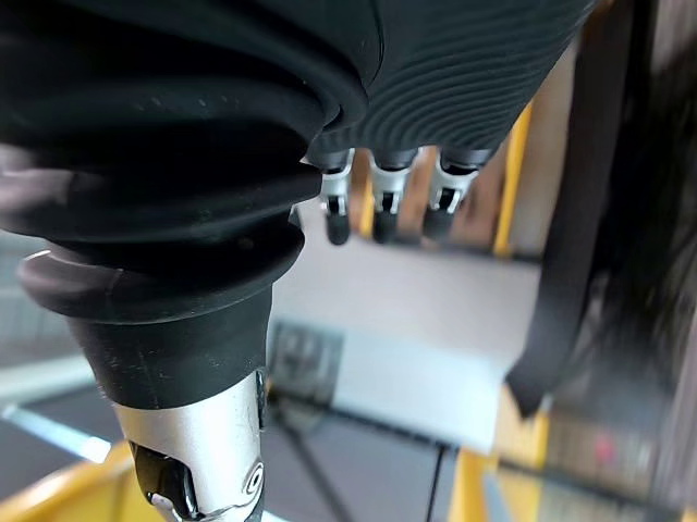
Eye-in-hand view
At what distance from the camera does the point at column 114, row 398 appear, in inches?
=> I'd estimate 3.2 inches.
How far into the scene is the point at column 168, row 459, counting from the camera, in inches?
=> 3.3 inches, roughly.
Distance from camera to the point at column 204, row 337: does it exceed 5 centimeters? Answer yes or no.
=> yes
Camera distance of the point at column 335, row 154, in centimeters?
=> About 12.9 centimeters from the camera.
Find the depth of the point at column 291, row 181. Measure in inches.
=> Roughly 2.6 inches.
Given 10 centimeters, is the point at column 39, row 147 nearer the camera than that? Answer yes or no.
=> yes
